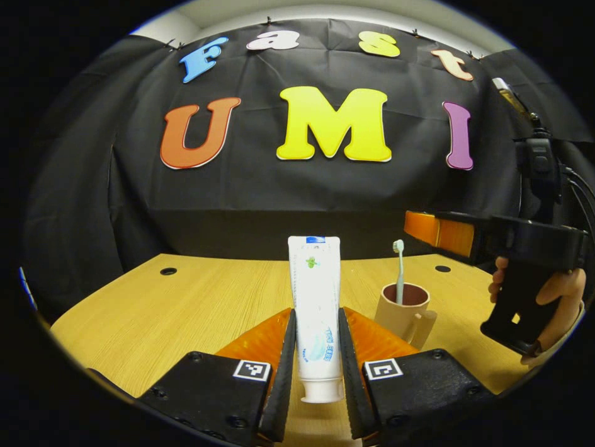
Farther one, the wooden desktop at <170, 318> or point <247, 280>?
Point <247, 280>
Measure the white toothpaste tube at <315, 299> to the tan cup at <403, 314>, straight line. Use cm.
18.6 cm
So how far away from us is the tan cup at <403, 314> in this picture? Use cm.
22.0 cm
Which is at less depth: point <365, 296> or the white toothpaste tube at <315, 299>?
The white toothpaste tube at <315, 299>
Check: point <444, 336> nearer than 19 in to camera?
Yes
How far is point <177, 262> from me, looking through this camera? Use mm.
567 mm
